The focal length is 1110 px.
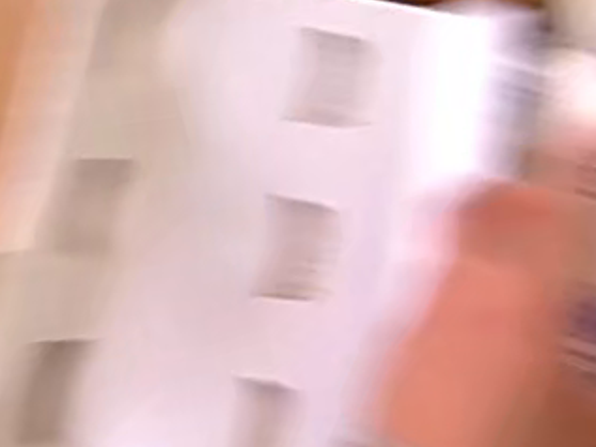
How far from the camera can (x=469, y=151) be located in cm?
53.1

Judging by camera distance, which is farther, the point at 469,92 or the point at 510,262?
the point at 469,92

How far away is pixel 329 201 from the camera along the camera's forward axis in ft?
1.736

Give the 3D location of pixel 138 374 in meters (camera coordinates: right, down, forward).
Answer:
(-0.073, 0.069, 0.498)

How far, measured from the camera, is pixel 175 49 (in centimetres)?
54.3

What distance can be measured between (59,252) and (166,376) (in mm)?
76

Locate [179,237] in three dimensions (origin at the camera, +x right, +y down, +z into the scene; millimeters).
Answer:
(-56, 7, 518)

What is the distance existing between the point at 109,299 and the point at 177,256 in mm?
37

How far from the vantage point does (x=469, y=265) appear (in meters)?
0.377

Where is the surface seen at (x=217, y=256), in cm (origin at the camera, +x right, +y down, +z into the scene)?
(-3.8, 1.5, 51.7)

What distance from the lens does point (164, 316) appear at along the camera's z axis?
0.505m

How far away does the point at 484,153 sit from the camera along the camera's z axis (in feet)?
1.738

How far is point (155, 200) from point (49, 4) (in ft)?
0.336

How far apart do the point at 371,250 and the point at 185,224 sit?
0.088 metres

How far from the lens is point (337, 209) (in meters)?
0.529

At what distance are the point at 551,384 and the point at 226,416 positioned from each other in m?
0.169

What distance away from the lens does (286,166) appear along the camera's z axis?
1.763 feet

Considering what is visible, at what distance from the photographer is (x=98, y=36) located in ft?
1.755

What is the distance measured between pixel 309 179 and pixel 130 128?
8.9cm

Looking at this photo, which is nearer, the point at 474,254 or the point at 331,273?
the point at 474,254
